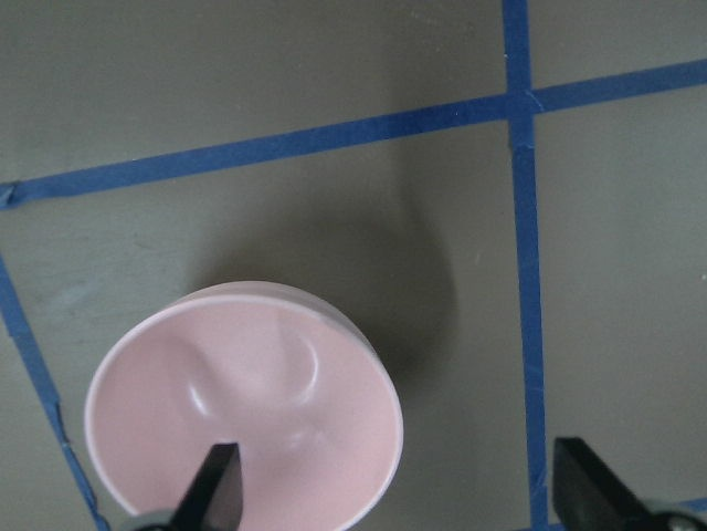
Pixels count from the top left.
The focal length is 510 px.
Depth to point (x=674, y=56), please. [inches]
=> The camera is 8.0 inches from point (x=674, y=56).
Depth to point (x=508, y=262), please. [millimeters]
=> About 232 millimeters.
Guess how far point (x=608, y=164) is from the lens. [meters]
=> Roughly 0.218 meters from the viewpoint.
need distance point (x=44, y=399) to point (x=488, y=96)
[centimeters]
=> I'd say 24.8 centimeters.
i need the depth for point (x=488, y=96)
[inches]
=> 8.1 inches.
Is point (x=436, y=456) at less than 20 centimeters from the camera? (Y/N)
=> N
